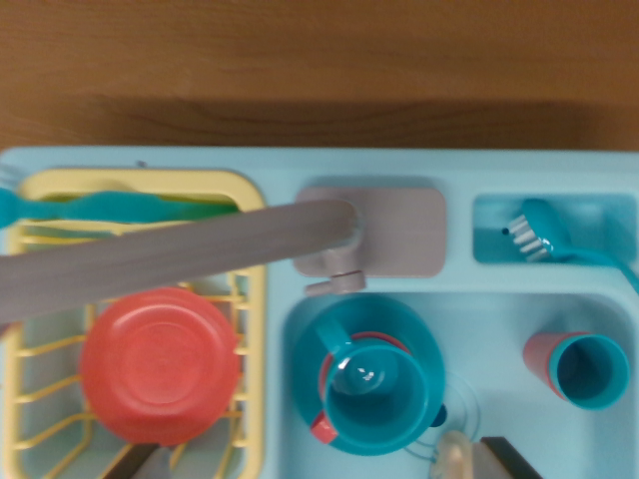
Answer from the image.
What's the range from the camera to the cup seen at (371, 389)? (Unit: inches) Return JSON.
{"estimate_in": 14.8}
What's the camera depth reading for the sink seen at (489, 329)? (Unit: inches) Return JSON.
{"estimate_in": 15.9}
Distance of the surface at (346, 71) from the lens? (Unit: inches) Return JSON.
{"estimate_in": 17.6}
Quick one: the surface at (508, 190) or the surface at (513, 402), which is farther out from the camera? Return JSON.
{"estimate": "surface at (513, 402)"}
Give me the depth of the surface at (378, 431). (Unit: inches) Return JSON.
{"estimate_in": 13.7}
